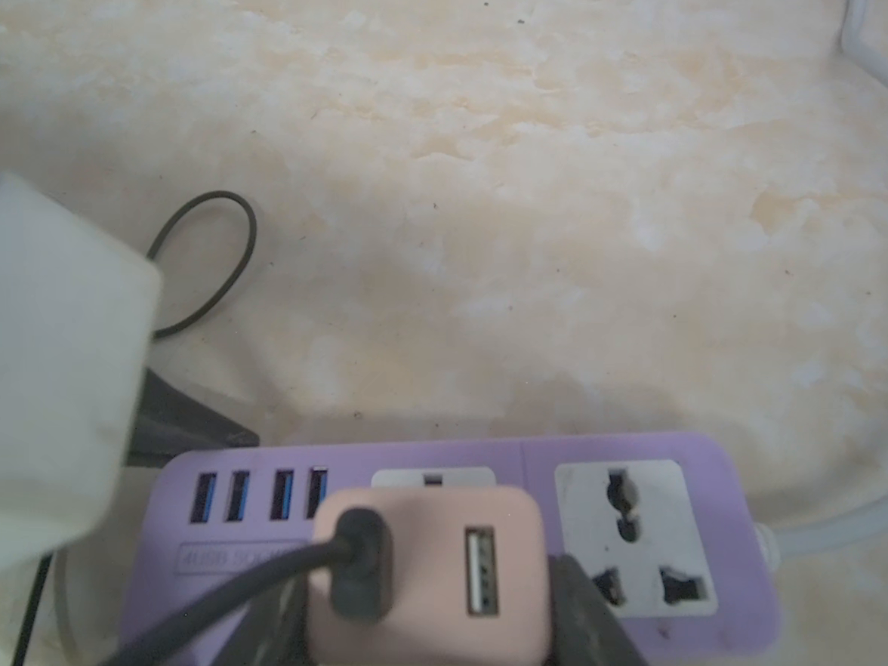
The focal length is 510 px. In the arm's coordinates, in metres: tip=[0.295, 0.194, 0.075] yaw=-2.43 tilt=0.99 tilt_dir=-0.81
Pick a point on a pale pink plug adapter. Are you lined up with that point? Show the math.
Pale pink plug adapter: at (471, 573)
Going straight down, the gripper lands at: (429, 556)
Gap right in the image ~ 0.007 m
Gap up in the image ~ -0.002 m
Image right, in the arm's axes = (cos(yaw), sin(yaw)) = (cos(-2.43), sin(-2.43)) = (-0.757, -0.653)
Image up, in the arm's axes = (-sin(yaw), cos(yaw)) = (0.653, -0.757)
Move = gap right * image right + gap up * image up = 0.007 * (-0.757, -0.653) + (-0.002) * (0.653, -0.757) = (-0.007, -0.003) m
Goal = tip + move = (0.295, 0.194) + (-0.007, -0.003) = (0.288, 0.191) m
Distance to move = sqrt((-0.007)**2 + (-0.003)**2) = 0.008 m
Lined up (within 0.02 m)? 0.008 < 0.02, so yes
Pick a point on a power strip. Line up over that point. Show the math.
Power strip: at (642, 497)
Going straight down, the gripper lands at: (429, 556)
Gap right in the image ~ 0.048 m
Gap up in the image ~ 0.013 m
Image right, in the arm's axes = (cos(yaw), sin(yaw)) = (cos(-2.43), sin(-2.43)) = (-0.757, -0.653)
Image up, in the arm's axes = (-sin(yaw), cos(yaw)) = (0.653, -0.757)
Move = gap right * image right + gap up * image up = 0.048 * (-0.757, -0.653) + 0.013 * (0.653, -0.757) = (-0.028, -0.041) m
Goal = tip + move = (0.295, 0.194) + (-0.028, -0.041) = (0.267, 0.153) m
Distance to move = sqrt((-0.028)**2 + (-0.041)**2) = 0.050 m
Lined up already (within 0.02 m)? 0.050 >= 0.02, so no
